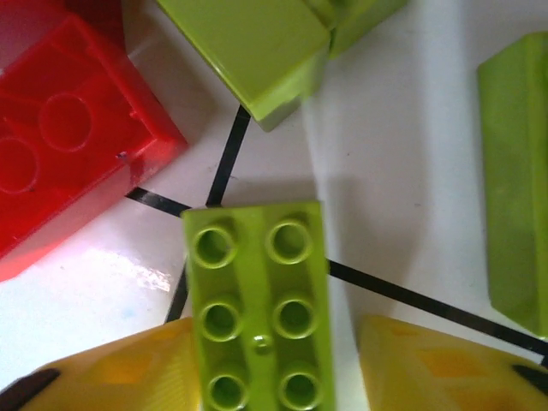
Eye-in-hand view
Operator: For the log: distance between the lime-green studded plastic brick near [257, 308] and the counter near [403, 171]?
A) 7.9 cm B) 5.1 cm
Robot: B
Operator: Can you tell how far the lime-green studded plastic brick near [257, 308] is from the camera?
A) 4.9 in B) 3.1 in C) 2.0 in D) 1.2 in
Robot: B
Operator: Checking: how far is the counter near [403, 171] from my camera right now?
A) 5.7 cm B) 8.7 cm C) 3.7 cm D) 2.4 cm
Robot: B
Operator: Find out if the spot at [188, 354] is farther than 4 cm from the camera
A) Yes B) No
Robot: A
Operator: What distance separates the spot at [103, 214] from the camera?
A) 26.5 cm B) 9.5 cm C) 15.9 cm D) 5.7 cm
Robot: B
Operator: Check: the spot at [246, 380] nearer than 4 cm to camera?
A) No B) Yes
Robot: A
